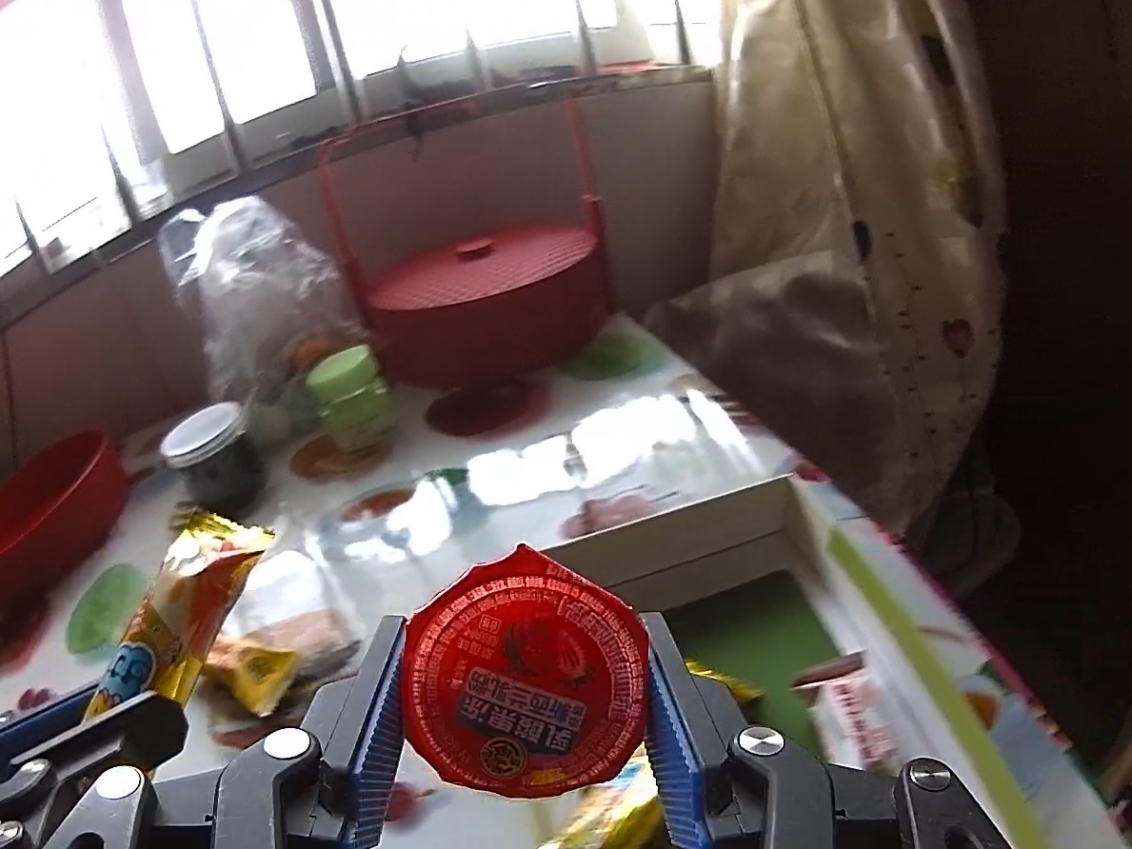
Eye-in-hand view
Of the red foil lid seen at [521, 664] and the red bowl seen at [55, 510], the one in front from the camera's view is the red foil lid.
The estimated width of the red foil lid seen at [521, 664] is 4.4 centimeters.
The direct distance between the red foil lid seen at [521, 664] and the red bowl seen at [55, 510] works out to 46.9 centimeters.
